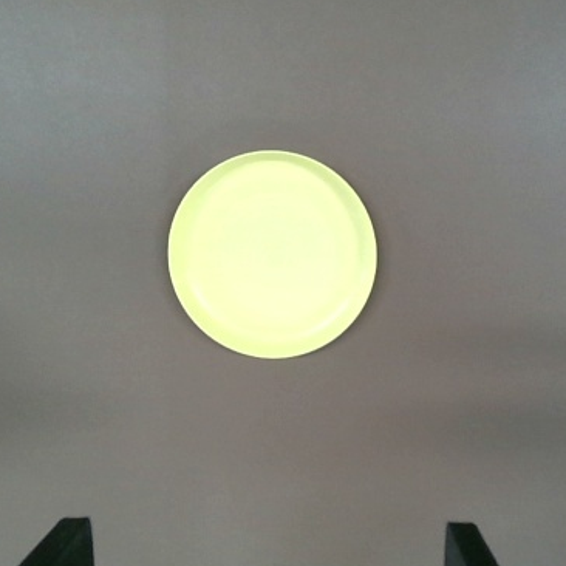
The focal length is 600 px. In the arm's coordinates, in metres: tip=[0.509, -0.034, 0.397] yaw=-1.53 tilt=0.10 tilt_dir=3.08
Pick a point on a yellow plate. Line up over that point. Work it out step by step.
Yellow plate: pixel (271, 254)
Going straight down, the gripper lands at: (302, 293)
Gap right in the picture ~ -0.029 m
Gap up in the picture ~ 0.037 m
Picture right, in the arm's axes = (cos(yaw), sin(yaw)) = (cos(-1.53), sin(-1.53)) = (0.041, -0.999)
Picture up, in the arm's axes = (-sin(yaw), cos(yaw)) = (0.999, 0.041)
Move = gap right * picture right + gap up * picture up = -0.029 * (0.041, -0.999) + 0.037 * (0.999, 0.041) = (0.036, 0.030) m
Goal = tip + move = (0.509, -0.034) + (0.036, 0.030) = (0.545, -0.004) m
Length of the move = sqrt(0.036**2 + 0.030**2) = 0.047 m
Lined up already (within 0.02 m)? 0.047 >= 0.02, so no
